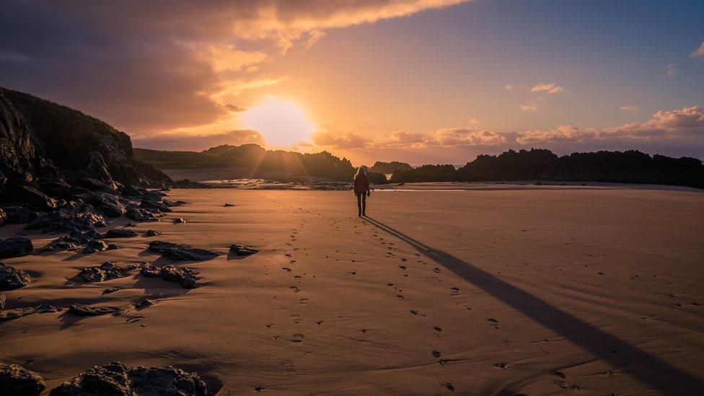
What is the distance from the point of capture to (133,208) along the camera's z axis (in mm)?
12406

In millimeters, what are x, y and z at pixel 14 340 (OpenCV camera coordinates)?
(-3336, 1403, 3682)

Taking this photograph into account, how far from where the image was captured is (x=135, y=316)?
442 centimetres

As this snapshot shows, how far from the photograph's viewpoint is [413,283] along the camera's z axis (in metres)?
6.46

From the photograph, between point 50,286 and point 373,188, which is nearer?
point 50,286

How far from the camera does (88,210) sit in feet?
33.9

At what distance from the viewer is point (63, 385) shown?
2711mm

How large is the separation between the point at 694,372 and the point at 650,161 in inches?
2289

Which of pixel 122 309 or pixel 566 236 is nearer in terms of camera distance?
pixel 122 309

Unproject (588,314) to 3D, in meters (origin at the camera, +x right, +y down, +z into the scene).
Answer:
(3.30, 1.63, 5.19)

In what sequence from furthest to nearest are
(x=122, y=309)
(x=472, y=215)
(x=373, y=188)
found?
(x=373, y=188) > (x=472, y=215) > (x=122, y=309)

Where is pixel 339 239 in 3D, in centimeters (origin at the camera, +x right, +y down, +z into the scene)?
(-35, 113, 1023)

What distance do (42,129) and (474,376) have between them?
1129 inches

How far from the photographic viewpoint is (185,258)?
712cm

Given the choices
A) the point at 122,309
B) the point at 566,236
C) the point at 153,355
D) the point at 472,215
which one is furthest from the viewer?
the point at 472,215

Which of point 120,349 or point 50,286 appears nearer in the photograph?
point 120,349

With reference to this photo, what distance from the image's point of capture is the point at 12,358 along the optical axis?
3.37m

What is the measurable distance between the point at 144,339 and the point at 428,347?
9.86 feet

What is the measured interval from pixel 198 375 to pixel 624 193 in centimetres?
3261

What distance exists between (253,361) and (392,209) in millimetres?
15410

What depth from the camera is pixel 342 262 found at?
301 inches

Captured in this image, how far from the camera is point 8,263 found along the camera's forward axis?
5957 millimetres

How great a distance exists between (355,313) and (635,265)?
6446mm
